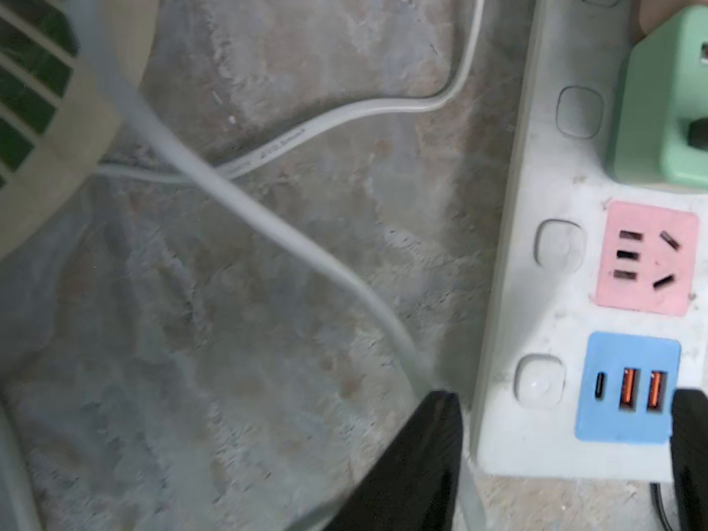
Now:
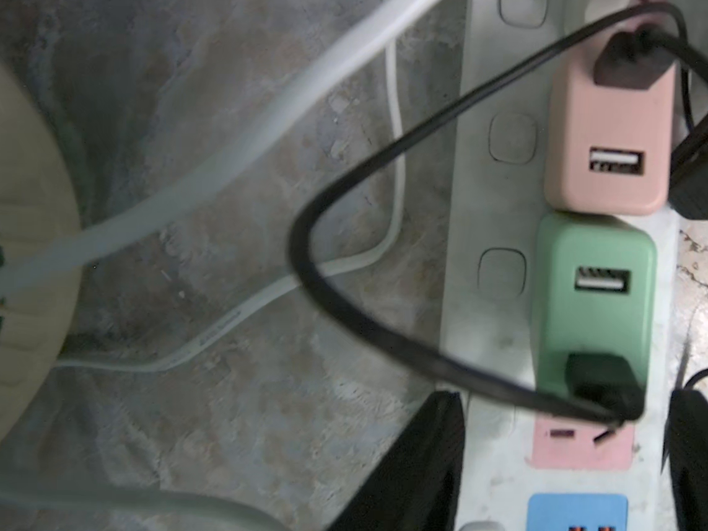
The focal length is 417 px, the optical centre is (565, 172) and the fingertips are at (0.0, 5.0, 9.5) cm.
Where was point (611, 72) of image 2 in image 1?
out of view
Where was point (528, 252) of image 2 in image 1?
[607, 92]
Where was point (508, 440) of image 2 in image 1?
[574, 275]
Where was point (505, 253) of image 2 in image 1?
[583, 92]
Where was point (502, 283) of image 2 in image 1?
[579, 120]
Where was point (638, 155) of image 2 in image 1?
out of view
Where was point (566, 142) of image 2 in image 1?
out of view
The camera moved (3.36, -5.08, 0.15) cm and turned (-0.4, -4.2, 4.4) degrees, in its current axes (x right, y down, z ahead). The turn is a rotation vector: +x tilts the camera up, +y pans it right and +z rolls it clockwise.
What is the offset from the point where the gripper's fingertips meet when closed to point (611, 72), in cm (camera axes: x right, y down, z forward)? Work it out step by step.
In image 1: out of view, so can't triangulate
Depth ≈ 9.0 cm
Right of the camera ≈ 1.0 cm
Down from the camera ≈ -2.0 cm
From the fingertips = (right, down, depth) - fingertips = (1.0, -2.0, 9.0) - (0.0, 5.0, 9.5) = (1.0, -7.0, -0.5) cm
Would closing now pinch that exact spot? no
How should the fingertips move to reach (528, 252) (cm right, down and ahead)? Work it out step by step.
In image 1: (607, 92)
Lens distortion: small
Corrected for the turn = (607, 92) rotated by (0.4, 4.2, -4.4) degrees = (632, 84)
Shift in y = 84 - 252 = -168 px
Pixels from centre = 84 - 172 = -88 px
Depth = (focal length * move down - pixels from centre * move ahead) / shift = (417 * (-5.08) - (-88) * 0.15) / (-168) = (-2118.36 - (-13.2)) / (-168) = -2105.16 / (-168) = 12.5 cm
Right of the camera = (x - centre x) * depth / focal length = (528 - 565) * 12.5 / 417 = -1.1 cm
Down from the camera = (y - centre y) * depth / focal length = (252 - 172) * 12.5 / 417 = 2.4 cm
From the fingertips = (right, down, depth) - fingertips = (-1.1, 2.4, 12.5) - (0.0, 5.0, 9.5) = (-1.1, -2.6, 3.0) cm
Would closing now pinch that exact spot? no
